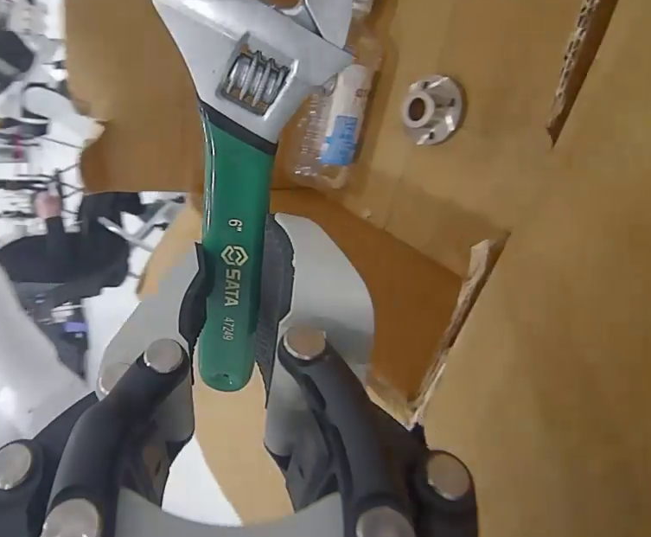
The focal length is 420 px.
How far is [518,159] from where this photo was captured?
31.6cm

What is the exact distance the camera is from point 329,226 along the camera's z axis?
0.403 metres

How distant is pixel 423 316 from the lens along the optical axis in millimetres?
302

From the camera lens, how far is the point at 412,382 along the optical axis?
237mm

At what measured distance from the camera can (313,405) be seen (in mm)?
81

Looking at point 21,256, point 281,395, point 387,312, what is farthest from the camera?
point 21,256

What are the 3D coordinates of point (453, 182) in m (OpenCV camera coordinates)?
(0.101, -0.069, 0.358)

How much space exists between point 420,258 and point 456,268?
3.0 centimetres

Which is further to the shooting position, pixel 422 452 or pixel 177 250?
pixel 177 250

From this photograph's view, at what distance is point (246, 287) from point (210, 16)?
0.242 feet

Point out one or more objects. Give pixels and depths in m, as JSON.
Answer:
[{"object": "wrench", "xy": [245, 69], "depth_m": 0.097}]

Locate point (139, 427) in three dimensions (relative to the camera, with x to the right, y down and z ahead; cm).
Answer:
(-3.4, 2.9, 7.1)

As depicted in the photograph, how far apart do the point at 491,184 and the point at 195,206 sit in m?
0.257

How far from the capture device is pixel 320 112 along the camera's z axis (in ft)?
1.287

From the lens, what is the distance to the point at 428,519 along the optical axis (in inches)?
2.73

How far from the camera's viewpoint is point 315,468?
80 millimetres

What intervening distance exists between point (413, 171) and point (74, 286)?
1.809 metres

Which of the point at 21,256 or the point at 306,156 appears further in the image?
the point at 21,256
